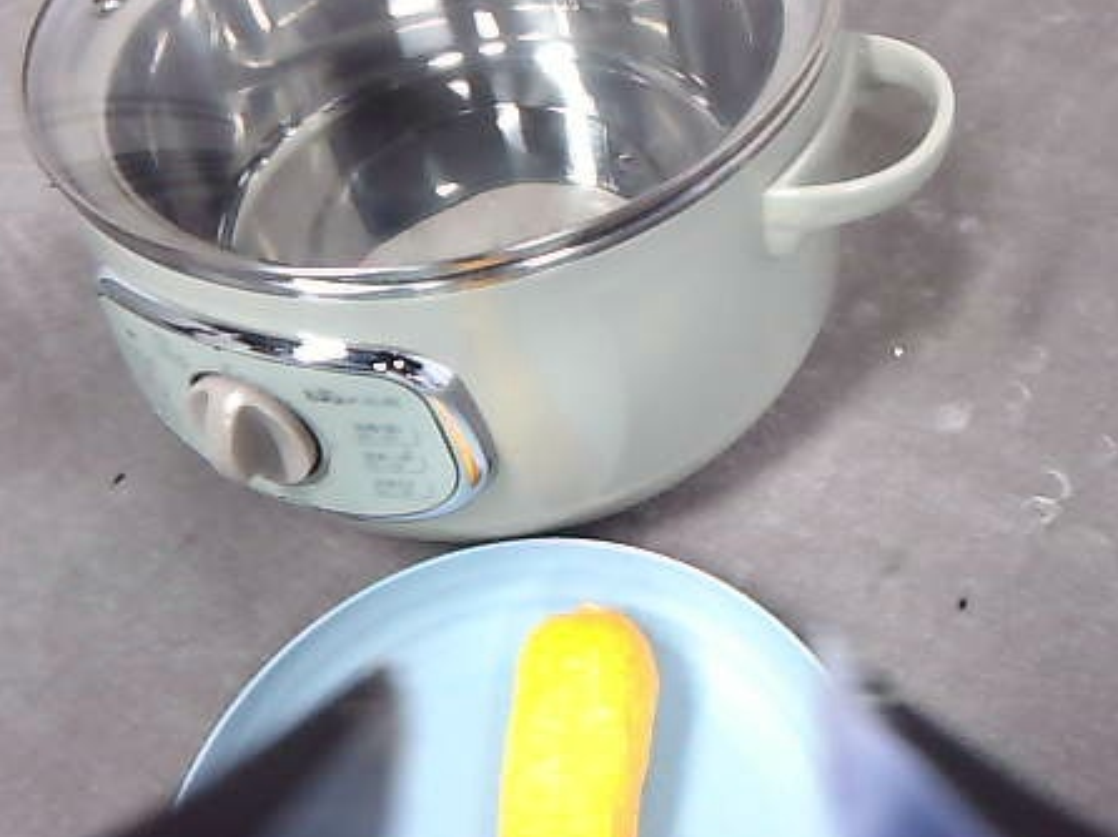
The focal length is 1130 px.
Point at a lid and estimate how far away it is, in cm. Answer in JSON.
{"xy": [279, 121], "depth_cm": 41.9}
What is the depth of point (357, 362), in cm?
28.7
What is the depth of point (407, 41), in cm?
42.7
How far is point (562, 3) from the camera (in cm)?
42.3
